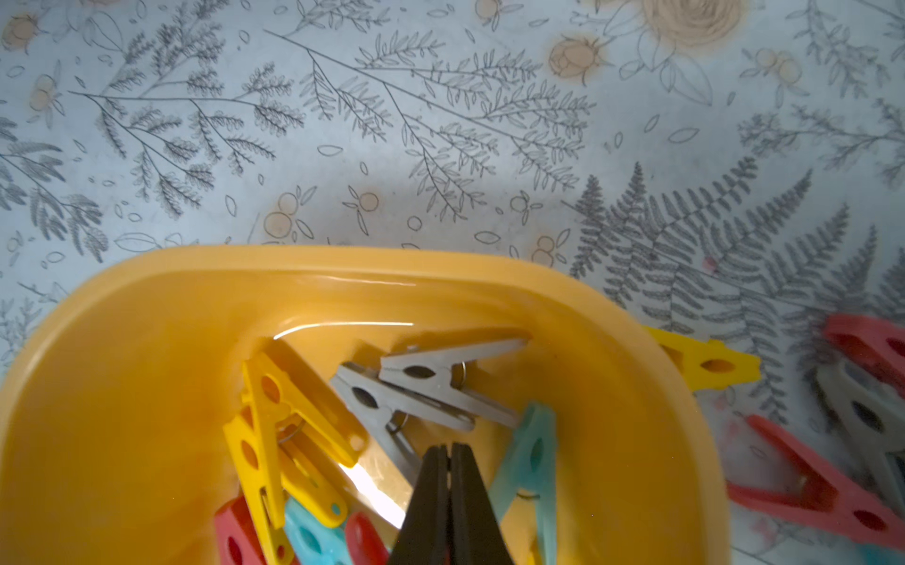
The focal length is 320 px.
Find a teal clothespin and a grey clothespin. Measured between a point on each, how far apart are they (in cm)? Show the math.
Teal clothespin: at (318, 544), depth: about 11.7 cm
Grey clothespin: at (419, 371), depth: about 12.1 cm
Difference across the image: about 7.0 cm
Depth difference = 12.1 - 11.7 = 0.4 cm
Distance = sqrt(difference across the image^2 + depth difference^2) = sqrt(7.0^2 + 0.4^2) = 7.0 cm
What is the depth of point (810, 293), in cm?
12.5
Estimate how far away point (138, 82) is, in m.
0.157
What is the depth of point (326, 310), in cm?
12.7
